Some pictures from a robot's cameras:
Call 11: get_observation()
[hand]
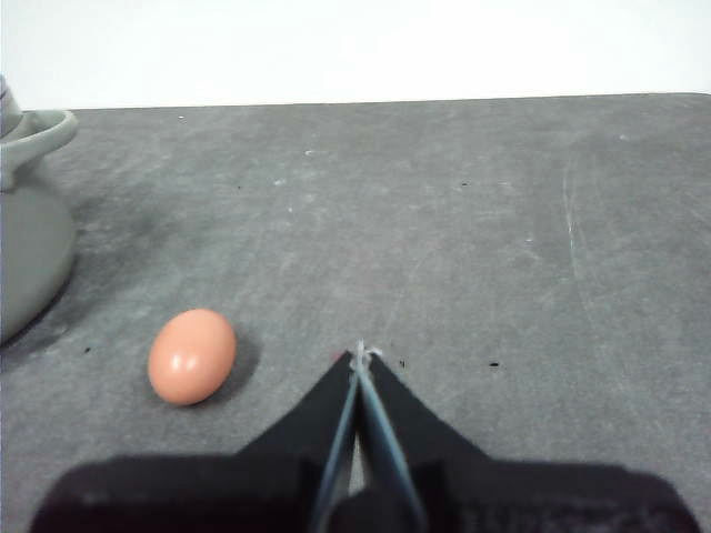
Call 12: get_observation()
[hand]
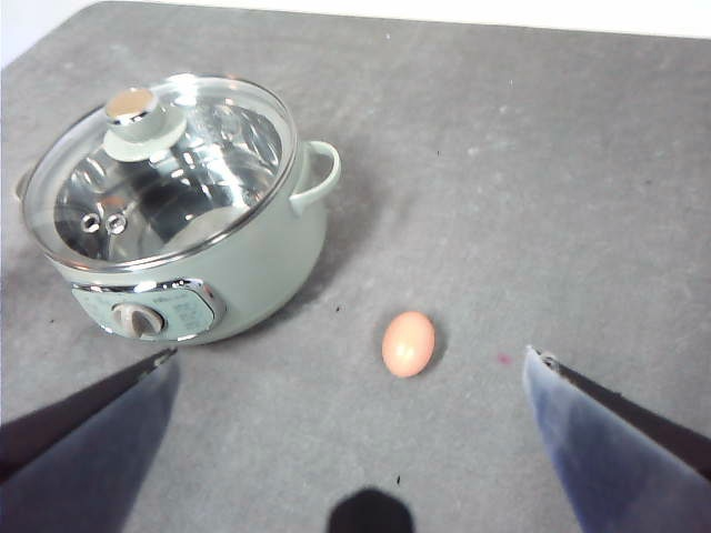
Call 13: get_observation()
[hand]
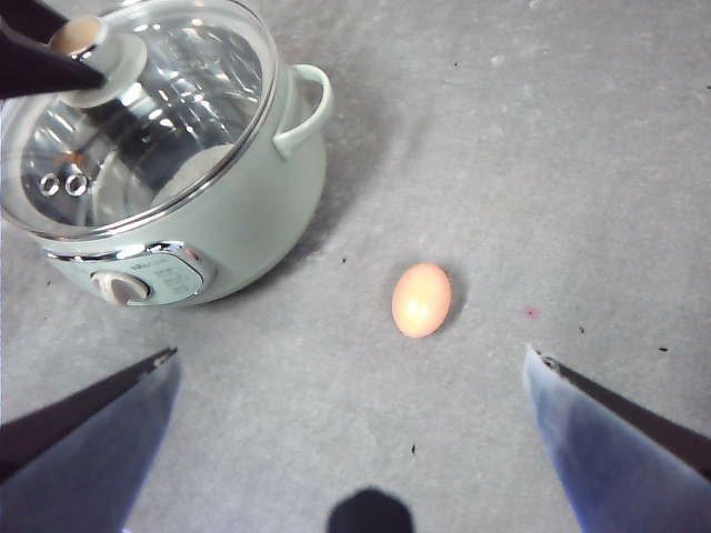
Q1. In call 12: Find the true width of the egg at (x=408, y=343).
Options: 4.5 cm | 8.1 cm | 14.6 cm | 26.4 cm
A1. 4.5 cm

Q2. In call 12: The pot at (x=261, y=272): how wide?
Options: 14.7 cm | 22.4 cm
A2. 22.4 cm

